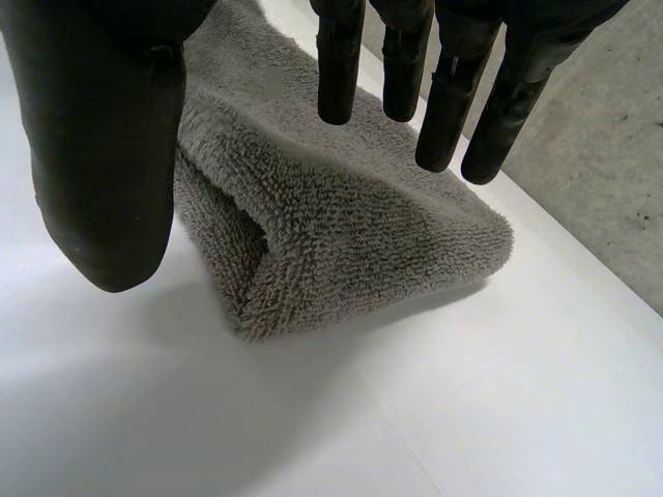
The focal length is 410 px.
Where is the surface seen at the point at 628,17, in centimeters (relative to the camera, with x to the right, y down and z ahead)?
(38.7, -29.4, 52.1)

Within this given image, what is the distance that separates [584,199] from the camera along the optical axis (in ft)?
1.878

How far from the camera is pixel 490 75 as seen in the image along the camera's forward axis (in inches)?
25.06

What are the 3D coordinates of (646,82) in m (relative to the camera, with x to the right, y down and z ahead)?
(0.407, -0.208, 0.515)

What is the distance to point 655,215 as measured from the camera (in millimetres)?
522

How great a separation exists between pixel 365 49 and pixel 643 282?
0.600 m

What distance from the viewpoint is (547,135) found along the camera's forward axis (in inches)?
23.44

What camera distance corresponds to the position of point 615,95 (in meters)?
0.537

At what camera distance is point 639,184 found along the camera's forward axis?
52.9 cm

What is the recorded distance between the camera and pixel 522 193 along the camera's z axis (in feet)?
2.006

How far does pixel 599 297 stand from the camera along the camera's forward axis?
0.440 m

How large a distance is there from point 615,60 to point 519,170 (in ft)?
0.589

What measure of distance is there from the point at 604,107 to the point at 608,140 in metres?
0.045

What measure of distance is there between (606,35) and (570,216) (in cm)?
24.4

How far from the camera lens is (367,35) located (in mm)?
781

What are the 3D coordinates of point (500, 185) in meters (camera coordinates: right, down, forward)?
(0.246, -0.084, 0.579)

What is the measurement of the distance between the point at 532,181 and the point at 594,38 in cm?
20.2
